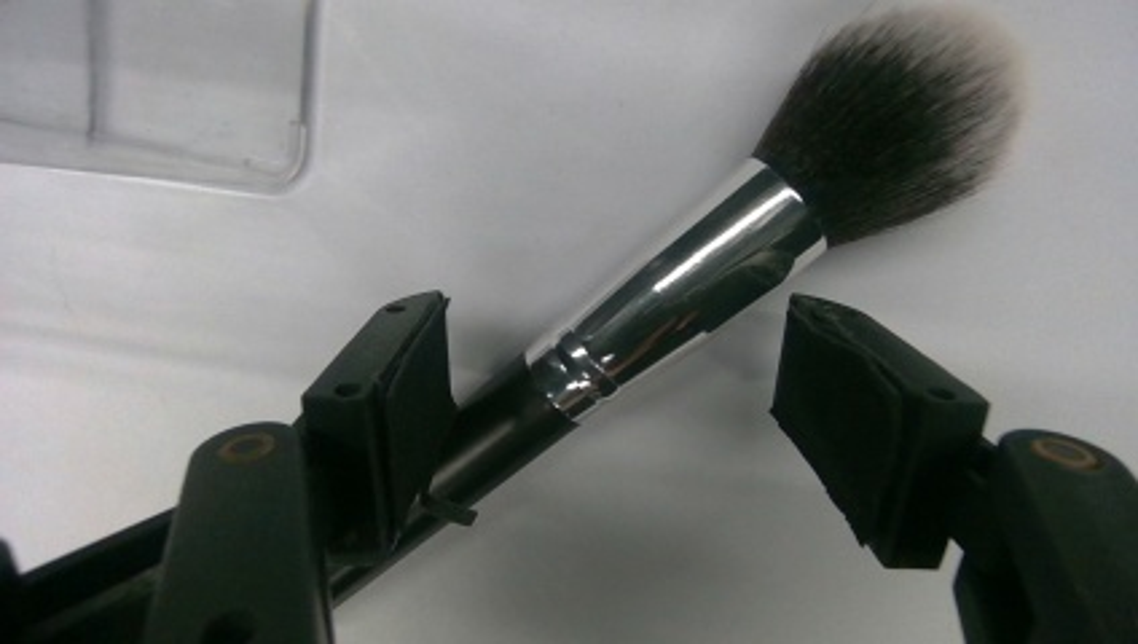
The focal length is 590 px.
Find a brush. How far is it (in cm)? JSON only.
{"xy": [887, 135], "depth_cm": 8.4}
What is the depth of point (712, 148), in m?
0.109
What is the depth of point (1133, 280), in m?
0.110
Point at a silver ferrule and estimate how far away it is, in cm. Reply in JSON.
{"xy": [747, 240], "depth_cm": 9.3}
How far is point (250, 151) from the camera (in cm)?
11.3
